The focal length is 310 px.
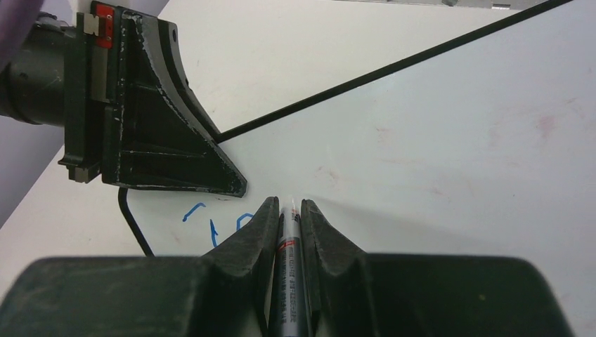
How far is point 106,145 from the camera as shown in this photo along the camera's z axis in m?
0.176

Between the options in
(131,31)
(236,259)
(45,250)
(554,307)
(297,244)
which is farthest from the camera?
(45,250)

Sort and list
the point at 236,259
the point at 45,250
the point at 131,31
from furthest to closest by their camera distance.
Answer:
the point at 45,250 → the point at 131,31 → the point at 236,259

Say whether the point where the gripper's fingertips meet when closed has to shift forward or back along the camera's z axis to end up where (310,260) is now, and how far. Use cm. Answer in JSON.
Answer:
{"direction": "back", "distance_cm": 6.8}

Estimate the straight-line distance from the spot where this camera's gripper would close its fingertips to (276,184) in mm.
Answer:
63

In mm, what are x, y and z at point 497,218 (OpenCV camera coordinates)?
(139, 35, 208)

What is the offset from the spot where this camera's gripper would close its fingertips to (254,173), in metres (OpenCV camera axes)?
(-0.025, -0.015, 0.061)

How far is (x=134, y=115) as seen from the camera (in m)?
0.179

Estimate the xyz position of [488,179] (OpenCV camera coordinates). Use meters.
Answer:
(0.129, 0.008, 0.203)

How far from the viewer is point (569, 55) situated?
182 millimetres

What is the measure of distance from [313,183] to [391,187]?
2.10 inches

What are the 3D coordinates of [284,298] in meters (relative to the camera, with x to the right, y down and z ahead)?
(-0.003, 0.036, 0.084)

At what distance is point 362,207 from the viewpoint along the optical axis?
21.0cm

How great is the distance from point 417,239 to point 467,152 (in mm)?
67

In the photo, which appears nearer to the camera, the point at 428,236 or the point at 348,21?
the point at 428,236

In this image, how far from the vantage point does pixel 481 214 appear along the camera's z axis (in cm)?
20.8

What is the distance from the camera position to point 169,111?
182mm

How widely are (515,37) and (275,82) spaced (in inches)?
14.83

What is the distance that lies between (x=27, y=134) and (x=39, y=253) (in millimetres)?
237

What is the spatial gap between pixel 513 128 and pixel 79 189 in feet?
2.014

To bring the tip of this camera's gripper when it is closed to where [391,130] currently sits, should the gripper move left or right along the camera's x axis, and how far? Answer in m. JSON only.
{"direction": "right", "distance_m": 0.066}

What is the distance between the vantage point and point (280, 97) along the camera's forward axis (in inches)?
19.53

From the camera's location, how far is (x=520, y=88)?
18.9cm

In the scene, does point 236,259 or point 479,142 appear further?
point 479,142

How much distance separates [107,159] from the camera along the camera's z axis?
0.586ft

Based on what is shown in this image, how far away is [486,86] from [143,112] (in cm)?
21.2

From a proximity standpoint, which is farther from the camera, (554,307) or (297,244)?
(297,244)
